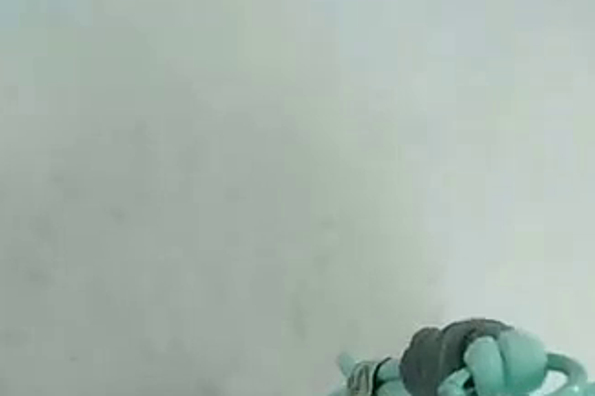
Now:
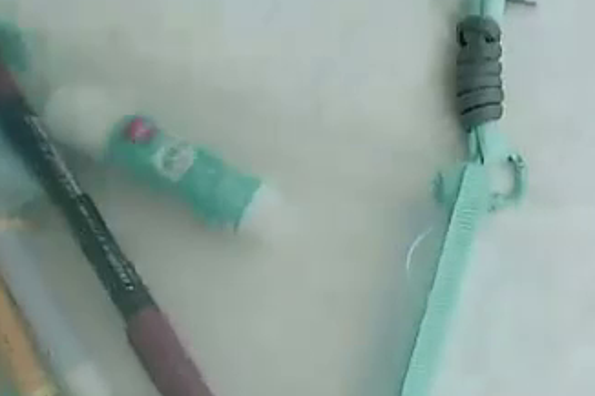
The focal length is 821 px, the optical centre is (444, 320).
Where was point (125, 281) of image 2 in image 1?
out of view
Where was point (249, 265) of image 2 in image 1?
out of view
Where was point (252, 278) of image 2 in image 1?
out of view
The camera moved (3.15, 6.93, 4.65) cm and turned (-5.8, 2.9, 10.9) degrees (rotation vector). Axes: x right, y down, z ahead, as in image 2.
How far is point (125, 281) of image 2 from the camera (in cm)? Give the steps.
Match in image 1: out of view, so can't triangulate
Estimated depth ≈ 25.9 cm
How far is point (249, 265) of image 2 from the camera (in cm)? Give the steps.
Match in image 1: out of view, so can't triangulate
Estimated depth ≈ 27.0 cm
